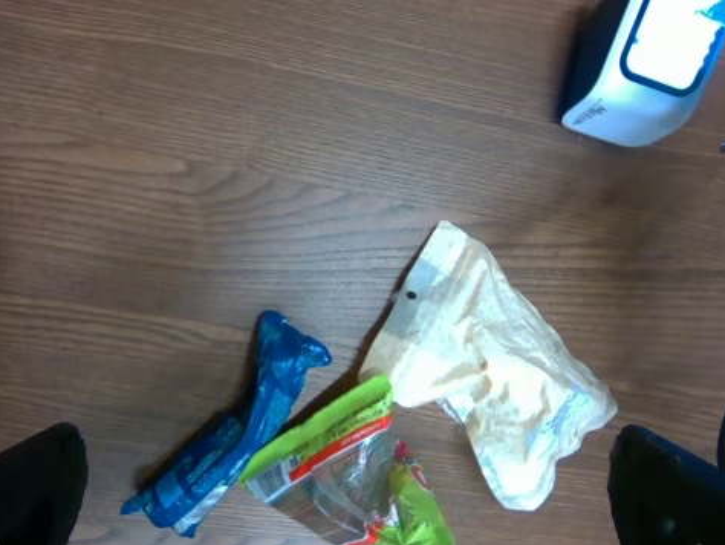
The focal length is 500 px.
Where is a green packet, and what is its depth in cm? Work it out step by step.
Pixel: (335, 473)
Endpoints: (287, 515), (416, 462)
Size in the image = sqrt((416 - 287)**2 + (515 - 462)**2) = 139 px
Actual size ~ 10.4 cm
Depth = focal length * actual size / size in the image = 500 * 10.4 / 139 = 37.4 cm
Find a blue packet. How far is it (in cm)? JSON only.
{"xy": [176, 502], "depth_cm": 34.4}
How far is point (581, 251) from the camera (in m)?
0.446
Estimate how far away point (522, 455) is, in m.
0.380
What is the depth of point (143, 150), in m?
0.383
